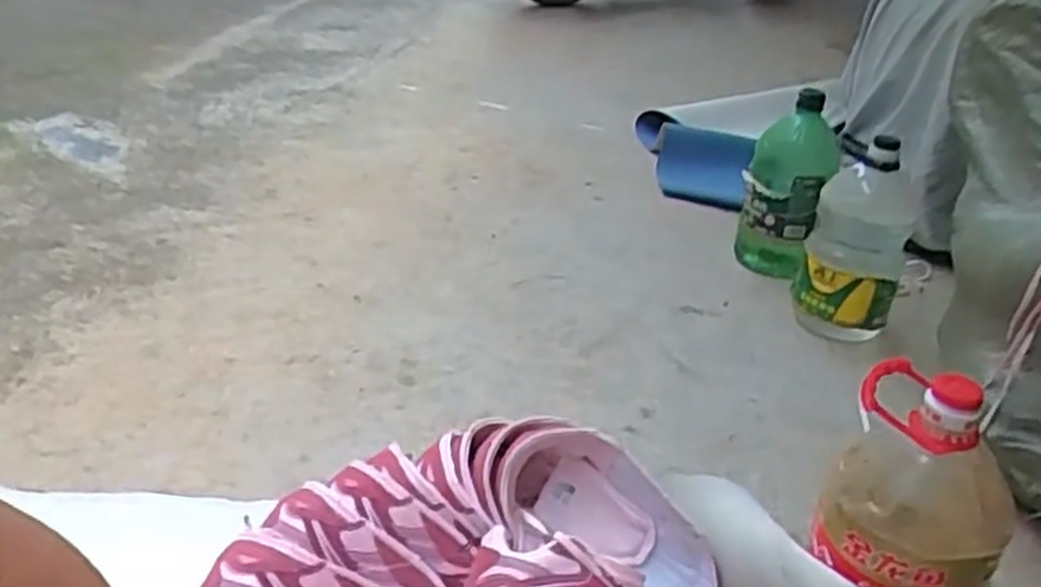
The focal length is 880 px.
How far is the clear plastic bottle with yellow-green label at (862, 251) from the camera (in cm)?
148.7
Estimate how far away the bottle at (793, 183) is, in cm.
166.2
